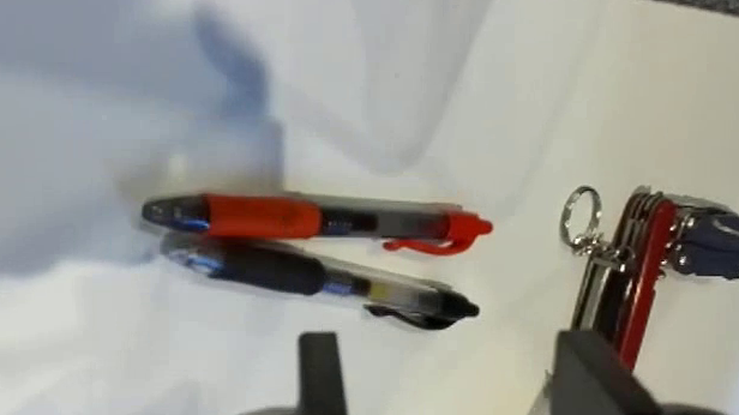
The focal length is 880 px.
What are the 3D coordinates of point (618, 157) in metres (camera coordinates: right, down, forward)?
(0.104, -0.020, 0.385)

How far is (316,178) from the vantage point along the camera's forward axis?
0.860ft

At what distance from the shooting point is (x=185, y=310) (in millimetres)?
239

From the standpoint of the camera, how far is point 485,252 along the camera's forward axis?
334mm

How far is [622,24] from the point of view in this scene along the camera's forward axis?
0.358 m

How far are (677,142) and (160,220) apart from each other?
0.277 metres

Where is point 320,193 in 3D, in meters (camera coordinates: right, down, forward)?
(-0.015, -0.004, 0.265)

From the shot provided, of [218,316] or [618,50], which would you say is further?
[618,50]

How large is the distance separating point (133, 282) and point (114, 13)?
68 mm

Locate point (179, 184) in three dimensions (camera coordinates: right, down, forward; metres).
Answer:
(-0.050, -0.006, 0.228)

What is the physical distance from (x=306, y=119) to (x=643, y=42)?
179 mm

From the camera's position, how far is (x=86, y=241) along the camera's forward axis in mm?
212

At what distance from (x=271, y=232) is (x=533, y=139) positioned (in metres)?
0.134

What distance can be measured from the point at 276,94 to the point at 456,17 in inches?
2.92

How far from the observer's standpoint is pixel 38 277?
206 mm

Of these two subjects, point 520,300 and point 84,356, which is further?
point 520,300

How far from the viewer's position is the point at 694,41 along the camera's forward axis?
0.404 metres

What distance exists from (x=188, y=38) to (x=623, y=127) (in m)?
0.220

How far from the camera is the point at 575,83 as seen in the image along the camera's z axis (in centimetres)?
34.6

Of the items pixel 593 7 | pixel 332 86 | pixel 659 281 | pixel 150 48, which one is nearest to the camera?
pixel 150 48

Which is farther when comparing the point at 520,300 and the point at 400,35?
the point at 520,300

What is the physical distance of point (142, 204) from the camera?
221mm

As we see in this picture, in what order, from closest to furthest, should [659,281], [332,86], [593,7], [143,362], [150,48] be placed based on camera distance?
[150,48] → [143,362] → [332,86] → [593,7] → [659,281]
